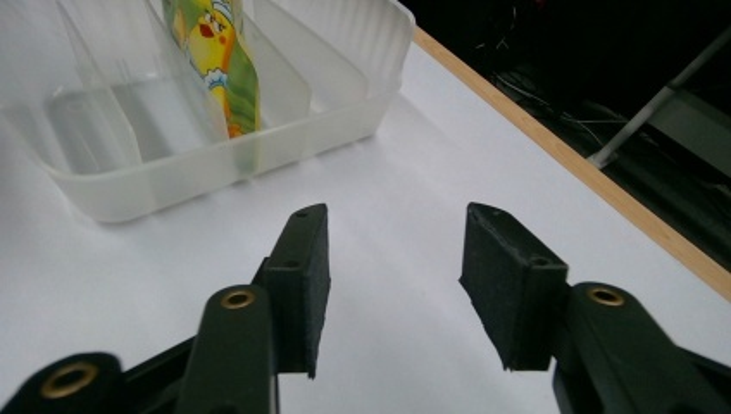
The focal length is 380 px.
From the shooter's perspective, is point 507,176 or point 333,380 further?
point 507,176

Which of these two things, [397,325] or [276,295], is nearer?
[276,295]

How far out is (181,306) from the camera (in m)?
0.195

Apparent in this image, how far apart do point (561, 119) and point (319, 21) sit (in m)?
1.676

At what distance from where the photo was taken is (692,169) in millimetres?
1655

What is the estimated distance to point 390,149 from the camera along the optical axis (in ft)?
1.014

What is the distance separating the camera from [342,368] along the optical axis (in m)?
0.196

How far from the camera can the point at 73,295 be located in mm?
186

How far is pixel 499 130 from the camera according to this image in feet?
1.202

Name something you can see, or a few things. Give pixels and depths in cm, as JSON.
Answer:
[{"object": "pouch", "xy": [218, 59], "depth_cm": 19.9}, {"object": "tray", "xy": [214, 150], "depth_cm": 20.7}]

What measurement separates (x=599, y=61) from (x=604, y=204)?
1367 mm

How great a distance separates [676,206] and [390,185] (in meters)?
1.743

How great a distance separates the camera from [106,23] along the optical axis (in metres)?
0.254

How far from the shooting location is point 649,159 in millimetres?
1665

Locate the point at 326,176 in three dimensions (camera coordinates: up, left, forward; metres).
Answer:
(0.022, 0.028, 0.274)

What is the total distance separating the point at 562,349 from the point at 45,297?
0.225 meters

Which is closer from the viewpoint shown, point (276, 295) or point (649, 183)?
point (276, 295)

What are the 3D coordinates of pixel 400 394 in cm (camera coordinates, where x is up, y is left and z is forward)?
(-9.8, -1.9, 19.5)
